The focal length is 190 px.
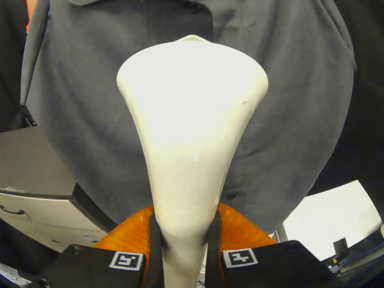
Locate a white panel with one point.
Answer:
(330, 218)

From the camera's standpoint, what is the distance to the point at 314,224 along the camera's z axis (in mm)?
647

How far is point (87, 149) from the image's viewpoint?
223mm

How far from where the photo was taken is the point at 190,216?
0.360 ft

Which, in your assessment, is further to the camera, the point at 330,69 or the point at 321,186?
the point at 321,186

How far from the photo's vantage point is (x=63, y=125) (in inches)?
7.66

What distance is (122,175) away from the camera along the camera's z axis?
250 mm

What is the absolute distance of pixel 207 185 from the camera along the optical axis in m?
0.112

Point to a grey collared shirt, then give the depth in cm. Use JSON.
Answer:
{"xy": [284, 84], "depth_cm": 19.8}

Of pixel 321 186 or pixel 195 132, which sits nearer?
pixel 195 132

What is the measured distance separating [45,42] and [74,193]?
27.5cm

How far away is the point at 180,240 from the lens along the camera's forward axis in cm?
11.0

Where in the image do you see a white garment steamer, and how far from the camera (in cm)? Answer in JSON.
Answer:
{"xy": [190, 107], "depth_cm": 10.3}

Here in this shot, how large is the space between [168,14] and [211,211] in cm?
20.2

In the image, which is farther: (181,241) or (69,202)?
(69,202)

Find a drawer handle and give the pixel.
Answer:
[4,209]

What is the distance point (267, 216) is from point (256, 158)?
0.607ft

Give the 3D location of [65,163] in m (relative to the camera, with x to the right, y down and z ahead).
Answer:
(-0.173, 0.036, 0.217)

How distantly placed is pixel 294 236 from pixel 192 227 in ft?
2.668

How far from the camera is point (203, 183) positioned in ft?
0.363

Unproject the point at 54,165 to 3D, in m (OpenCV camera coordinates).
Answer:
(-0.287, 0.063, 0.318)
